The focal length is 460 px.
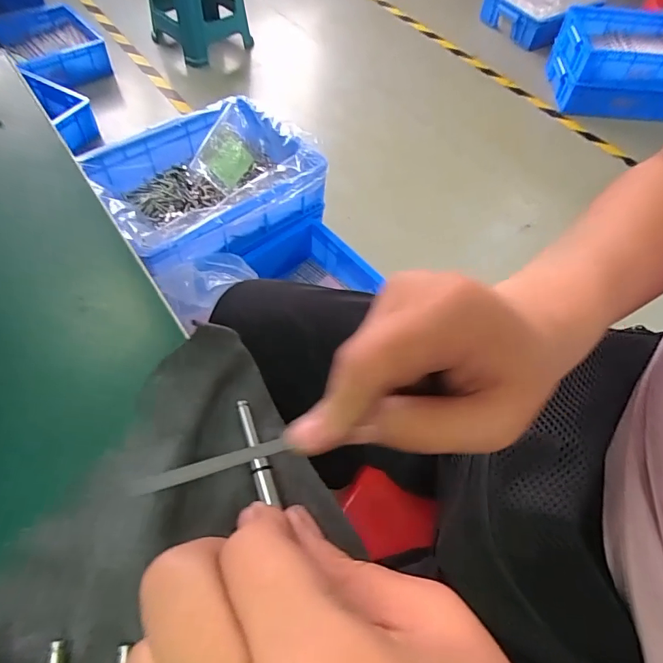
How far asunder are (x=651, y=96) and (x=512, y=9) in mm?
575

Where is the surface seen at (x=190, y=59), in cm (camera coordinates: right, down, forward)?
(-44.6, -85.9, 144.4)

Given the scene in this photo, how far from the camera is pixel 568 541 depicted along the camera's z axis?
243 mm

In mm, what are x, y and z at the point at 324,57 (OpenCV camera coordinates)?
(-24, -908, 1514)

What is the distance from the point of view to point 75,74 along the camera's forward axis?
1.281 meters

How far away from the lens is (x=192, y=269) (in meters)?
0.670

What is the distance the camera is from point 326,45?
1.547m

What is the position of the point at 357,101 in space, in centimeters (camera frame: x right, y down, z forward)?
(8.3, -74.6, 148.4)

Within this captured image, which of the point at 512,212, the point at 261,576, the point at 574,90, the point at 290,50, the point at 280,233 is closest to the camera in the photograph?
the point at 261,576

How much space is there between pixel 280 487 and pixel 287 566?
0.181 feet

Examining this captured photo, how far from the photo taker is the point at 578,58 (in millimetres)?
1357

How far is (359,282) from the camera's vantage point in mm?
931

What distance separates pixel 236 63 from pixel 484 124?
2.763 ft

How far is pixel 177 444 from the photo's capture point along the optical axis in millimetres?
153

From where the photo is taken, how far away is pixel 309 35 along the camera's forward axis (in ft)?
5.078

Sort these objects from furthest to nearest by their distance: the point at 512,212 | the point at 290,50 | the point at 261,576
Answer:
the point at 512,212, the point at 290,50, the point at 261,576

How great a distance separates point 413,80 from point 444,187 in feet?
1.188

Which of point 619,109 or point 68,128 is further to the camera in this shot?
point 619,109

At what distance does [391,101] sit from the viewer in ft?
4.891

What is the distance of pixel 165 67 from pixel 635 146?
59.94 inches

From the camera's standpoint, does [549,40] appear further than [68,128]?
Yes

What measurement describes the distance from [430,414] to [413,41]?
1.762 meters
